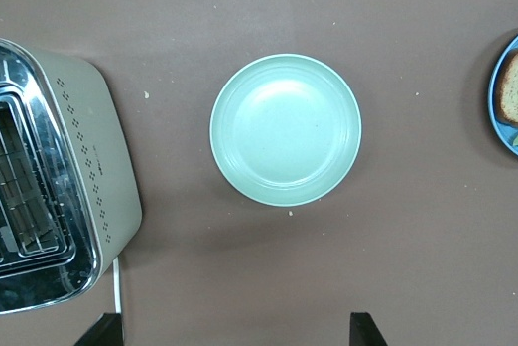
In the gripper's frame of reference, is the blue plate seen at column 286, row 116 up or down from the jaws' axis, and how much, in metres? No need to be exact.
up: 0.11 metres
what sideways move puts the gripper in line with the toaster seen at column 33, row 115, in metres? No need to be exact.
left: 0.19 metres
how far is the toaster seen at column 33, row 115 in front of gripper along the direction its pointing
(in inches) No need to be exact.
7 inches
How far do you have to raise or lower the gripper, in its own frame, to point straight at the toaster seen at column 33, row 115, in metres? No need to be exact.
up: 0.10 metres
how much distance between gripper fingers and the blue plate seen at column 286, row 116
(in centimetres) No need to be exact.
38 centimetres
